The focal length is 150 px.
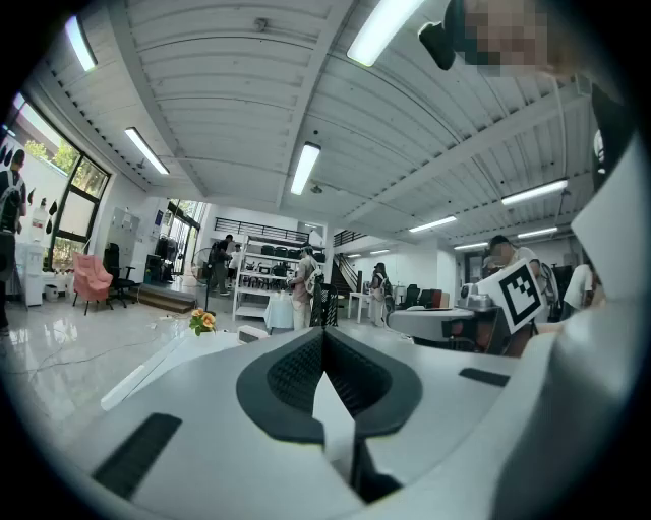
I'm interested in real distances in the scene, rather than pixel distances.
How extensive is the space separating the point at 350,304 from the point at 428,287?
8.747ft

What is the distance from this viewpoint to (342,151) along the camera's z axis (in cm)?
197.3

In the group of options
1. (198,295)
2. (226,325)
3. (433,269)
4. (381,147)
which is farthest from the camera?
(433,269)

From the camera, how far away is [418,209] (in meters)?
3.232

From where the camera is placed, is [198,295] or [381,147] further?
[198,295]

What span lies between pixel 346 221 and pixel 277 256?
7.261 ft

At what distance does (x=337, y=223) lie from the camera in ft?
14.045

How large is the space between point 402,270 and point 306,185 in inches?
170.12

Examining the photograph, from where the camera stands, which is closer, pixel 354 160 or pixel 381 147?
pixel 381 147

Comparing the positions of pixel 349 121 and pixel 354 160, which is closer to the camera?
pixel 349 121

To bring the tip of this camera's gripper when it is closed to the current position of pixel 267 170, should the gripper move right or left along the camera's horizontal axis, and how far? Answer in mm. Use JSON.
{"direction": "left", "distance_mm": 1004}

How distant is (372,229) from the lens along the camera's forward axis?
4.645m

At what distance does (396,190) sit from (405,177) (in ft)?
0.969

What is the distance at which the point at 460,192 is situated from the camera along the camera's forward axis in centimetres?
223.8

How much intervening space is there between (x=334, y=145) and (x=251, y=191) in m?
2.269

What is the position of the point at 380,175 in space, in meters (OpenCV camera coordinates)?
(0.995, -1.352, 2.360)

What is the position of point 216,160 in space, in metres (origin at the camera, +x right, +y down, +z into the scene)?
(-1.881, -1.649, 2.137)

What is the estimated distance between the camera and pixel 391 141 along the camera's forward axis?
5.383 feet

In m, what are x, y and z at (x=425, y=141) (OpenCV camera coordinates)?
(1.330, -1.457, 1.491)

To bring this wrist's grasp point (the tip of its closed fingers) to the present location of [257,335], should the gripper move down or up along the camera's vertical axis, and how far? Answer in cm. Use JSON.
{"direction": "down", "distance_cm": 28.6}

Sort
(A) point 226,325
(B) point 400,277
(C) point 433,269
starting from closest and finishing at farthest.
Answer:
(A) point 226,325, (C) point 433,269, (B) point 400,277

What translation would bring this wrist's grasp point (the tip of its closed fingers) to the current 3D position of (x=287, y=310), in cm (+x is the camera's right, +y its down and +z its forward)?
(-60.3, 89.8, 234.7)

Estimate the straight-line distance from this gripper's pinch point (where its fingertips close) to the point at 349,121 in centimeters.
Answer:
212.7

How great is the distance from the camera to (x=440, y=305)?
4.116 m

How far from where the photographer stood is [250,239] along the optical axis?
3368 mm

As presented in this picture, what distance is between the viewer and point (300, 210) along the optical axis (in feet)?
13.127

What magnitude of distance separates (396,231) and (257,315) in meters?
4.688
